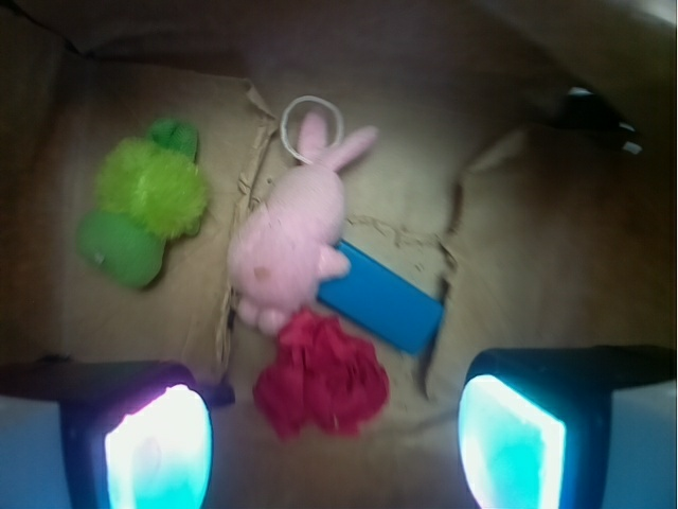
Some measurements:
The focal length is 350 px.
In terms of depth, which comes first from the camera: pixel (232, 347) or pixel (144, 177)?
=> Pixel (144, 177)
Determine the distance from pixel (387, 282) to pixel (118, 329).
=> 13.5 cm
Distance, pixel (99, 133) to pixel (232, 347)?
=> 12.6 cm
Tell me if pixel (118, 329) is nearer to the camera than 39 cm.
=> Yes
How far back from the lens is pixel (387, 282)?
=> 15.5 cm
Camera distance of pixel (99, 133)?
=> 16.7 cm
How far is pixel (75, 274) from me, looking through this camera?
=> 16.9 cm
